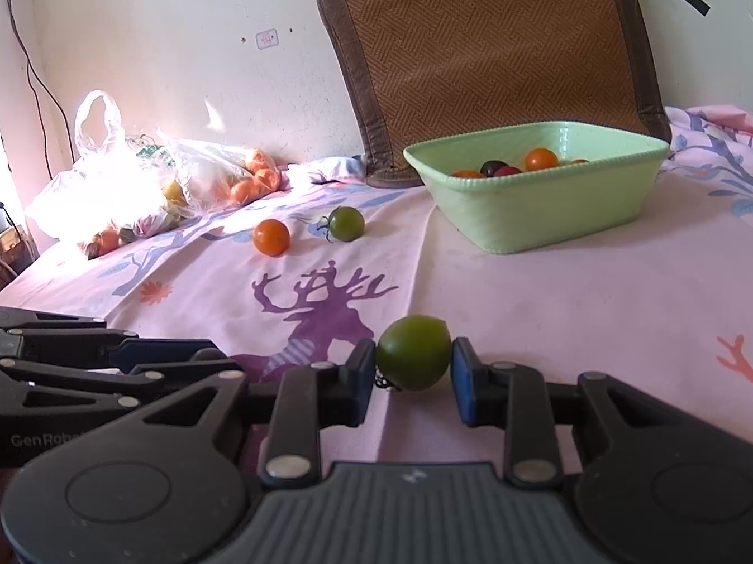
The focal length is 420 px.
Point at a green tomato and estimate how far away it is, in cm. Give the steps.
Pixel: (414, 352)
Opposite edges: (413, 314), (413, 391)
Size in the image = 391 − 314 = 77 px
Real size ≈ 2.7 cm
Depth = focal length × real size / size in the image = 420 × 2.7 / 77 = 14.7 cm
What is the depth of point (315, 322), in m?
0.22
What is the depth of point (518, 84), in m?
0.46
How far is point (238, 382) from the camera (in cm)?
8.5
